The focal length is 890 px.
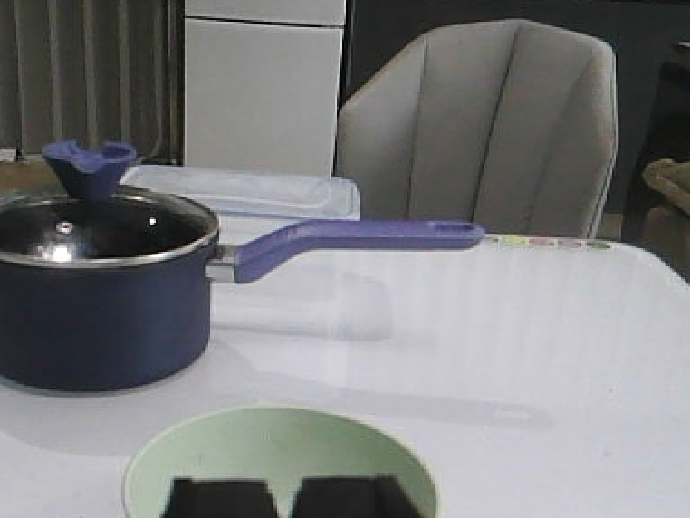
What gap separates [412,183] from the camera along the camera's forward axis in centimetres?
169.3

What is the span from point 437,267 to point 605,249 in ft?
0.66

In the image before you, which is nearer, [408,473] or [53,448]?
[408,473]

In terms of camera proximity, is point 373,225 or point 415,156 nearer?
point 373,225

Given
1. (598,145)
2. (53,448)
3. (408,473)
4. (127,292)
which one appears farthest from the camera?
(598,145)

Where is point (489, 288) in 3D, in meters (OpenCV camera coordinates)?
(0.126, 0.027, 0.796)

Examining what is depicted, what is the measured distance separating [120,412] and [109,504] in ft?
0.32

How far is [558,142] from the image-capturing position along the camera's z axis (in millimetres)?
1558

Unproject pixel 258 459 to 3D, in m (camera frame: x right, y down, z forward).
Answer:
(-0.043, 0.100, 0.441)

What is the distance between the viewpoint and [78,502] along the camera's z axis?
44.4cm

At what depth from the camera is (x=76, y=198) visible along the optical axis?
594mm

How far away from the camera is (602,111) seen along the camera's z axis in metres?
1.51

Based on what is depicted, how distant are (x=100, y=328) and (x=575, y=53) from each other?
4.026ft

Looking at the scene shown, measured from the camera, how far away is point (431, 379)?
2.037ft

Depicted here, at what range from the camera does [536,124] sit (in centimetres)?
160.2

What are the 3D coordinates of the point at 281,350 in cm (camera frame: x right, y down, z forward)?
(-4.6, 6.6, 64.3)

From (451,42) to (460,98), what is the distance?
0.10 meters

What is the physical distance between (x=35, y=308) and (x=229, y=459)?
0.17 m

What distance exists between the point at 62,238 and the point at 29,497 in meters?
0.22

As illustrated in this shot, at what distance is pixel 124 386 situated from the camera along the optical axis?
559 millimetres

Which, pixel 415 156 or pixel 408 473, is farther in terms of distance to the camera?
pixel 415 156

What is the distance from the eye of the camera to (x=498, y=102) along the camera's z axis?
1.67 m

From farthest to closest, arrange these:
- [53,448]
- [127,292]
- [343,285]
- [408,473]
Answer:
[343,285] → [127,292] → [53,448] → [408,473]
